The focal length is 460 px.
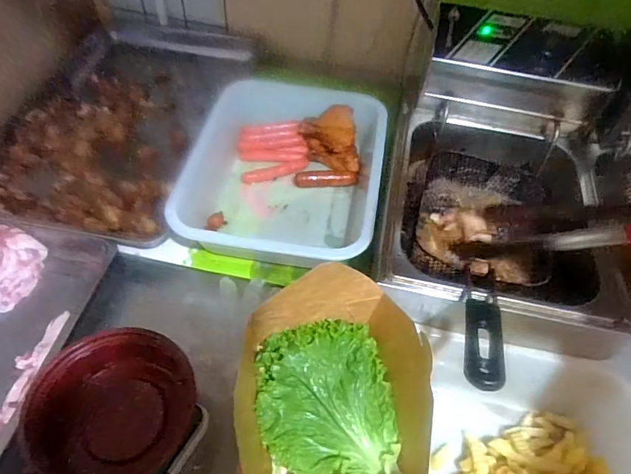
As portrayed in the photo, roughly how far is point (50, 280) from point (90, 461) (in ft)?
0.94

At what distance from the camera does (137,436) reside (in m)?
0.52

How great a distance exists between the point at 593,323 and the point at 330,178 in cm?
44.9

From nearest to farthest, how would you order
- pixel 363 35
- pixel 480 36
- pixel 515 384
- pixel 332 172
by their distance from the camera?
pixel 515 384, pixel 480 36, pixel 332 172, pixel 363 35

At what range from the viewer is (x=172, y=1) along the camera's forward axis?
1009 millimetres

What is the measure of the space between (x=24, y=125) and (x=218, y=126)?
36.9cm

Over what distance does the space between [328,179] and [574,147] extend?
0.39m

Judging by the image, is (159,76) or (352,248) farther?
(159,76)

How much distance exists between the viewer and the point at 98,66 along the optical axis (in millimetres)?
995

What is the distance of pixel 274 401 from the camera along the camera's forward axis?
1.423 ft

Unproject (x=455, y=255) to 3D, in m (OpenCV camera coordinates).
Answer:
(0.192, 0.026, 0.627)

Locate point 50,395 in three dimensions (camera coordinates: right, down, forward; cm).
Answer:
(-29.2, 17.4, 50.0)

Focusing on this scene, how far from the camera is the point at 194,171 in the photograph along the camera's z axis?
69.1cm

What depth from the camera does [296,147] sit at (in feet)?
2.79

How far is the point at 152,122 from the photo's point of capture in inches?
34.89

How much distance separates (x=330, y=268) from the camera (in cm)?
42.7

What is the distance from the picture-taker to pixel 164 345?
55.2cm

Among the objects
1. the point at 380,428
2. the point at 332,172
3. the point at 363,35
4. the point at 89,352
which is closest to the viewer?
the point at 380,428

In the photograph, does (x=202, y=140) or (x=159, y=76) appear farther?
(x=159, y=76)

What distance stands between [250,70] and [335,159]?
0.45 metres

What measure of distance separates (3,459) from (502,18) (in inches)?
33.09

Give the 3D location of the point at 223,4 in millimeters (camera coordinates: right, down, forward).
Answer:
(-206, -522, 1024)

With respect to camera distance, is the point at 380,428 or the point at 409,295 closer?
the point at 380,428
